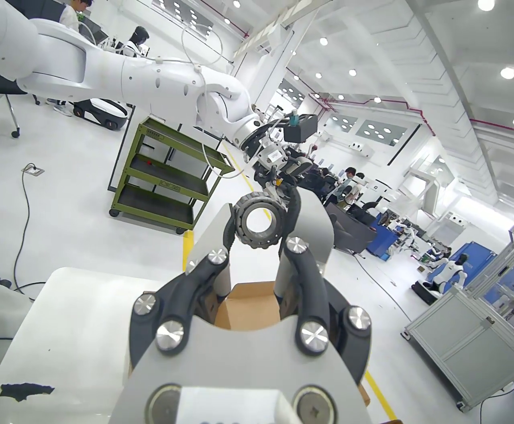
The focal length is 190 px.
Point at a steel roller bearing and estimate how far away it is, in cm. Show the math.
Position in the image: (254, 200)
Edges: (259, 192), (259, 247)
Apparent size = 247 - 192 = 55 px
True size ≈ 3.7 cm
Distance = focal length × true size / apparent size = 190 × 3.7 / 55 = 12.8 cm
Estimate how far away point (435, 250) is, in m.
4.47
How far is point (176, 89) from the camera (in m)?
0.33
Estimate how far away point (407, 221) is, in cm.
497.3
